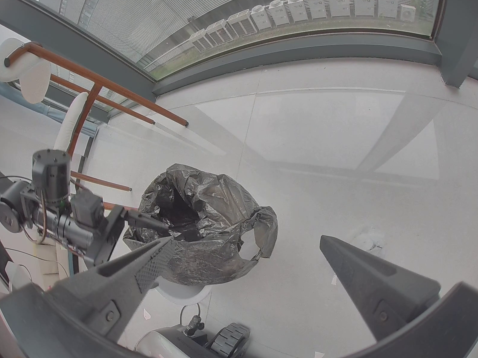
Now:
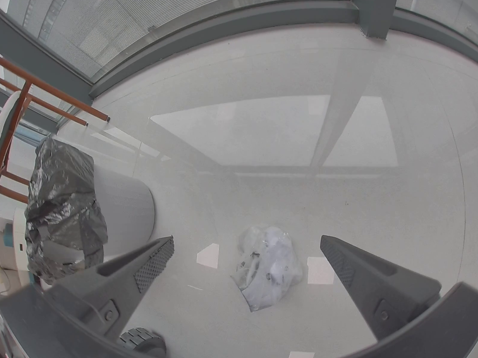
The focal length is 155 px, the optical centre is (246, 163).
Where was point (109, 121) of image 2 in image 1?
[187, 126]
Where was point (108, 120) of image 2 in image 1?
[186, 125]
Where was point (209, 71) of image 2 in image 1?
[314, 97]
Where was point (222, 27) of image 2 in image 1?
[322, 49]
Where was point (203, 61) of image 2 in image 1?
[305, 83]
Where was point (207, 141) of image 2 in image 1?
[324, 172]
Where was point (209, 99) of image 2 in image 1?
[321, 130]
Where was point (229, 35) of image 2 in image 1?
[326, 58]
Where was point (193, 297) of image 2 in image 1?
[297, 295]
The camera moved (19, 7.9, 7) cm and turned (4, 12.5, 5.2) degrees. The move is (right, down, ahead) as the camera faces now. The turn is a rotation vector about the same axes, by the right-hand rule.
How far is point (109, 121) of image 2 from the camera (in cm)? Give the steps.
Match in image 1: (187, 126)
Lens distortion: too large to triangulate
Depth ≈ 51.5 cm
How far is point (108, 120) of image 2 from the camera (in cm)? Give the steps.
Match in image 1: (186, 125)
Lens distortion: too large to triangulate
Depth ≈ 51.6 cm
